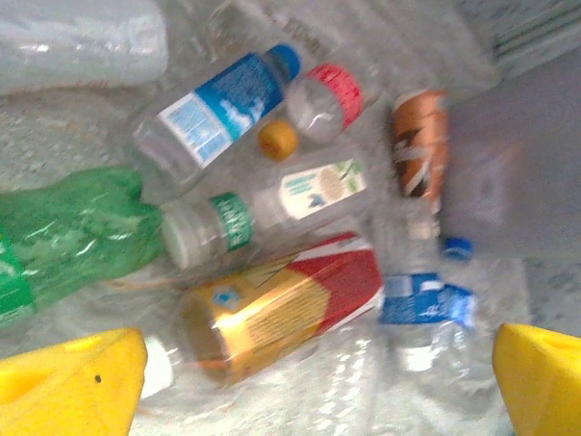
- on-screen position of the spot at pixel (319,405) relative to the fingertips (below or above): Below.
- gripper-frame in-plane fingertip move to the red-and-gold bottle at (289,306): Left: 1.8 cm, down: 8.9 cm.
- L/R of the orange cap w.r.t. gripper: Left.
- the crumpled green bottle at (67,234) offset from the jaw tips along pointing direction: 8.2 cm.
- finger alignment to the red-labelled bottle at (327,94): Right: 0.8 cm, up: 2.1 cm.
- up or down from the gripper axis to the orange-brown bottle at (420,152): Down.
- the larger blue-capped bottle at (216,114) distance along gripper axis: 17.2 cm.
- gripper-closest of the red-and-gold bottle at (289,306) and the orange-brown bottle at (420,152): The red-and-gold bottle.
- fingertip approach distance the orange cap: 21.1 cm.
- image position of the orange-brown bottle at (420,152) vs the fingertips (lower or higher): Higher.
